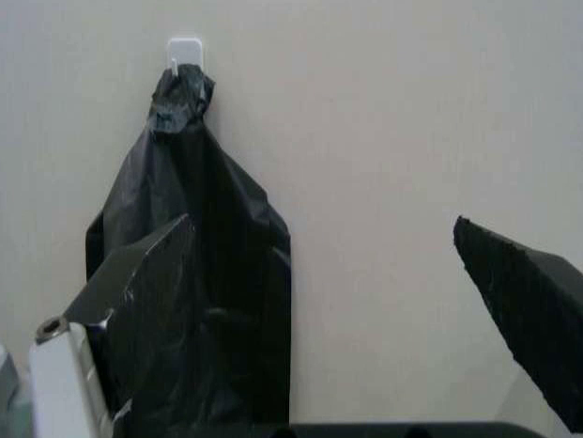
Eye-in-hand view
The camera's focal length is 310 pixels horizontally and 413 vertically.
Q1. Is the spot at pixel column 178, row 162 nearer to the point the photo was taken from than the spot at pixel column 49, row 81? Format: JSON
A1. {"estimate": true}

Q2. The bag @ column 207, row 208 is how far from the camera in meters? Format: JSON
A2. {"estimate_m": 0.416}

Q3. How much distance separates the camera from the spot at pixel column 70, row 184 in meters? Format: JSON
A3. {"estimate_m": 0.458}

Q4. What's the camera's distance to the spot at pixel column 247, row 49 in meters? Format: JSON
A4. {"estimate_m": 0.410}

